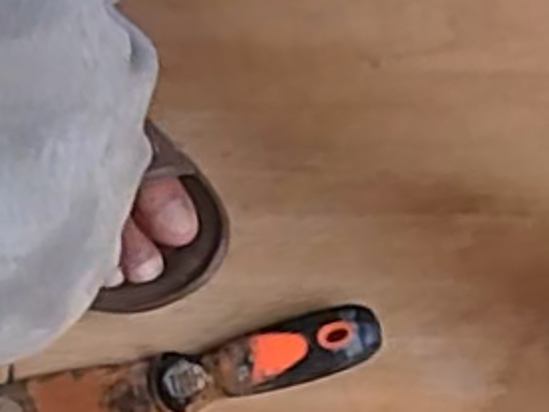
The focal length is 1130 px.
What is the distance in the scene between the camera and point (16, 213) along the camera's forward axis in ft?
0.630

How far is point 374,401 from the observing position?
1.867 feet

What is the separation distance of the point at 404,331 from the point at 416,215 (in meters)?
0.061

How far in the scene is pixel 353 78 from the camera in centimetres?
61.5

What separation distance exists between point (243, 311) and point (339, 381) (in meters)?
0.060

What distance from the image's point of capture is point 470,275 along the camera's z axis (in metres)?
0.585

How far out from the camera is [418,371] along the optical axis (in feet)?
1.875

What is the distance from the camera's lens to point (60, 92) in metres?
0.191

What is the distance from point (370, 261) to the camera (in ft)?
1.924

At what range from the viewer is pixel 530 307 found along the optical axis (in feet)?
1.897

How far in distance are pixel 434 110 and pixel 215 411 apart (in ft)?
0.643

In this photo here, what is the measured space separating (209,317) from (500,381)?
150mm

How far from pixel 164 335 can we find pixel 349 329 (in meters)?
0.094

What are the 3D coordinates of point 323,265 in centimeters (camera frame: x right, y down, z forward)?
(2.5, 3.1, 58.6)

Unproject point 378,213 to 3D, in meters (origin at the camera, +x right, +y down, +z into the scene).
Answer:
(0.055, 0.004, 0.594)

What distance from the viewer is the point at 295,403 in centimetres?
57.1

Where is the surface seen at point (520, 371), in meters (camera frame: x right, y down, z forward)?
(0.124, 0.083, 0.571)

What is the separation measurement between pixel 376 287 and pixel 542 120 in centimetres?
12.5
